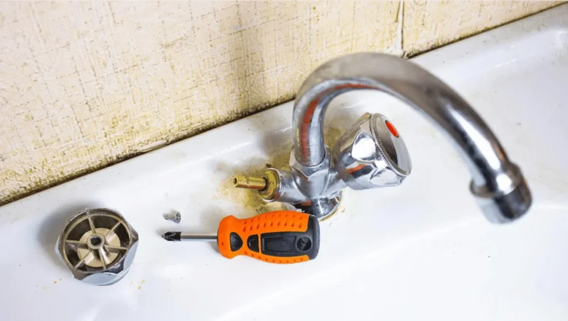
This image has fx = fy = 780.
the screwdriver width (real) (m)	0.032
the screwdriver metal shaft size along longest axis (m)	0.037
true width of the black rubber grip on handle (m)	0.016
longest side of the screwdriver (m)	0.105
nearest to cam (the faucet spout end|the screwdriver)	faucet spout end
the faucet handle cap at pixel (372, 154) grip opening (m)	0.050
object length the faucet spout end (m)	0.027
